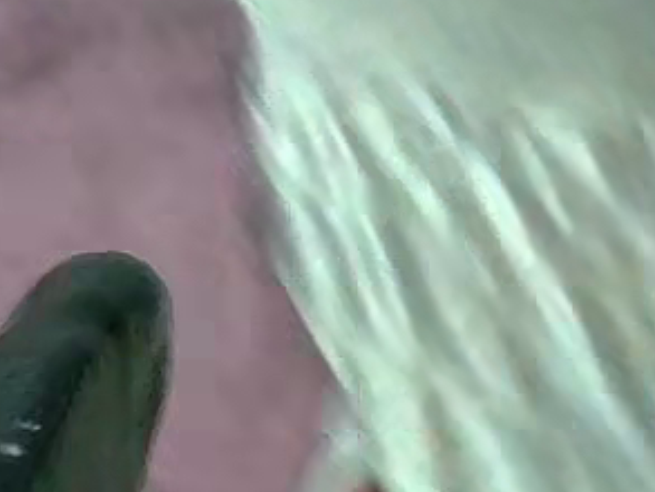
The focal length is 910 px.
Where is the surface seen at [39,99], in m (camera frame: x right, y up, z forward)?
(-0.161, 0.082, 0.511)

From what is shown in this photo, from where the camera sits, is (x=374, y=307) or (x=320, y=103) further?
(x=320, y=103)

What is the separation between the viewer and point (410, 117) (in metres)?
0.563

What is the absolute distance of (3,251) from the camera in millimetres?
367

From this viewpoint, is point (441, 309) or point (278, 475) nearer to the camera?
point (278, 475)

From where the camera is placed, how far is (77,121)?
47.7cm

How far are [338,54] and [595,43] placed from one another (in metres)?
0.211

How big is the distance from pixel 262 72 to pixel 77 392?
0.564 m

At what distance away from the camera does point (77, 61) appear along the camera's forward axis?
0.563 m

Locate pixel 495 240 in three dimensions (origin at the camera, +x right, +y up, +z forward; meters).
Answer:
(0.082, 0.003, 0.437)

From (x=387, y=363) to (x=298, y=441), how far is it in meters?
0.087

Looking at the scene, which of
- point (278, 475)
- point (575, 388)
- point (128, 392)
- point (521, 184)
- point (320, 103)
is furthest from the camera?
point (320, 103)

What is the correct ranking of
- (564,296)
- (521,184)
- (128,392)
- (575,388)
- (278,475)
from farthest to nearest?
1. (521,184)
2. (564,296)
3. (575,388)
4. (278,475)
5. (128,392)

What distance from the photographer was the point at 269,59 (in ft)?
2.106

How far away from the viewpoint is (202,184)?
391 millimetres

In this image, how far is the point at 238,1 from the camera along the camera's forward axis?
76.3 cm

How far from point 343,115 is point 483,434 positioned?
291 millimetres

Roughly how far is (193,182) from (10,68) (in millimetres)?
216

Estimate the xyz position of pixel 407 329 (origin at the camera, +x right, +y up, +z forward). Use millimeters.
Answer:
(33, -34, 371)

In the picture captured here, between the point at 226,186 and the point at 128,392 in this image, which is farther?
the point at 226,186

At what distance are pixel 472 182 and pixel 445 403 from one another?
7.30 inches

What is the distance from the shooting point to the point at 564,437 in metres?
0.317

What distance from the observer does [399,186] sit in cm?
48.3
